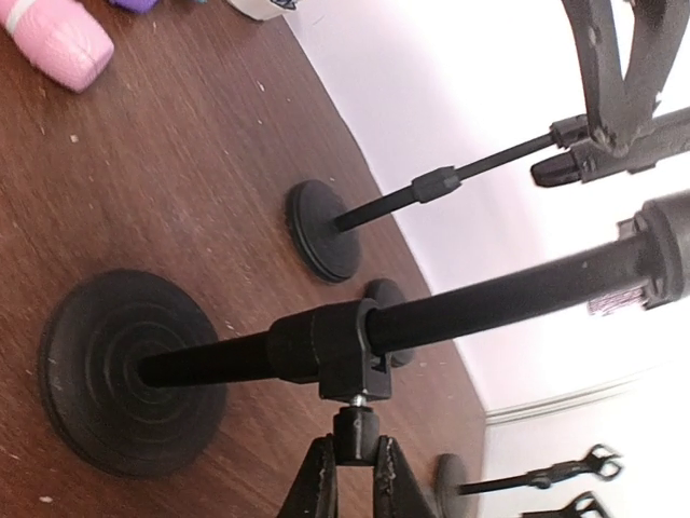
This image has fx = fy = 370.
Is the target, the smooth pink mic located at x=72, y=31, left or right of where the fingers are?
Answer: left
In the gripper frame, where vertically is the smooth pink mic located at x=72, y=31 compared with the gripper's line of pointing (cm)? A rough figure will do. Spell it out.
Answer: fifteen centimetres up
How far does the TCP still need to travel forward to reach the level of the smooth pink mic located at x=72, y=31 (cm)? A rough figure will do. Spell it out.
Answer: eleven centimetres
